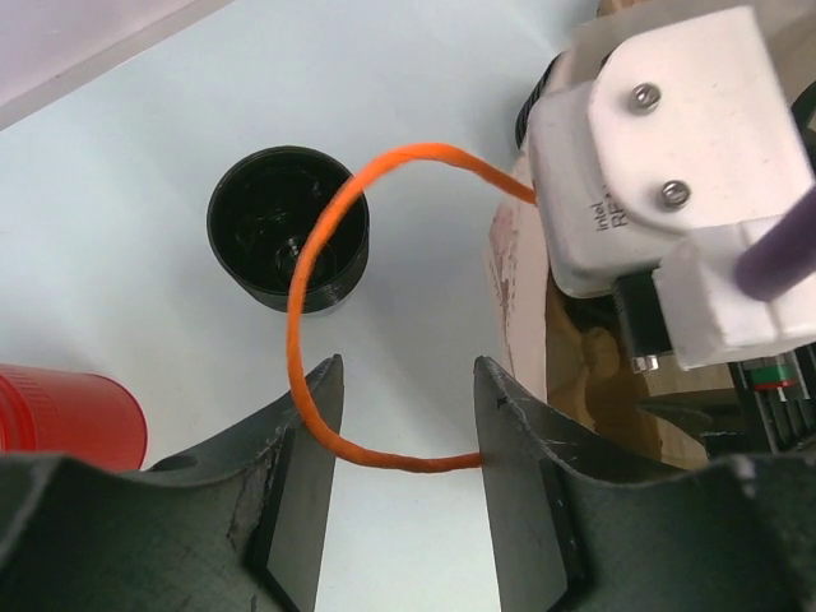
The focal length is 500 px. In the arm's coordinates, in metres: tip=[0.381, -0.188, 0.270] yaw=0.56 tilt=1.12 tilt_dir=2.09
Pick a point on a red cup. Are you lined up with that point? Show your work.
Red cup: pixel (80, 415)
Where the gripper would land, going straight down: (386, 406)
Error right in the image ≈ -0.189 m
Error up in the image ≈ -0.009 m
Image right, in the arm's axes = (cos(yaw), sin(yaw)) = (cos(0.56), sin(0.56)) = (0.847, 0.531)
Image up, in the arm's axes = (-sin(yaw), cos(yaw)) = (-0.531, 0.847)
Move = error right × image right + error up × image up = -0.189 × (0.847, 0.531) + (-0.009) × (-0.531, 0.847) = (-0.155, -0.108) m
Goal = tip + move = (0.381, -0.188) + (-0.155, -0.108) = (0.226, -0.296) m
Distance to move = √((-0.155)² + (-0.108)²) = 0.189 m
Lined up (within 0.02 m)? 0.189 ≥ 0.02, so no
